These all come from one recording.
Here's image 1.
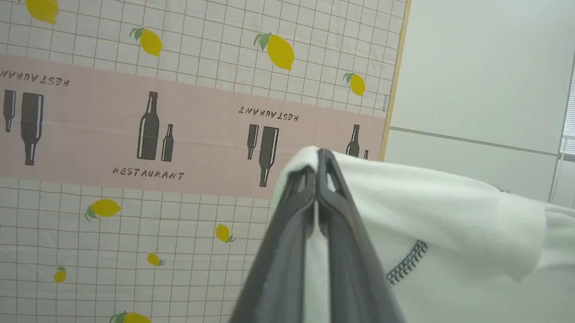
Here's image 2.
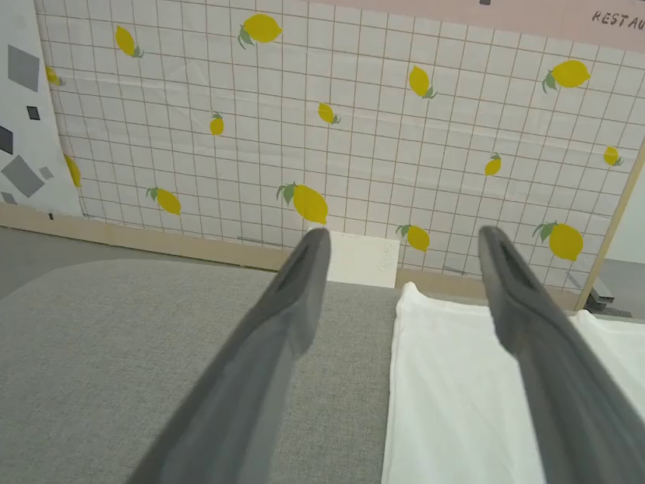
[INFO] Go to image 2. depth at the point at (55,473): 23.1 cm
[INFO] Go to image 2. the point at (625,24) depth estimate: 57.9 cm
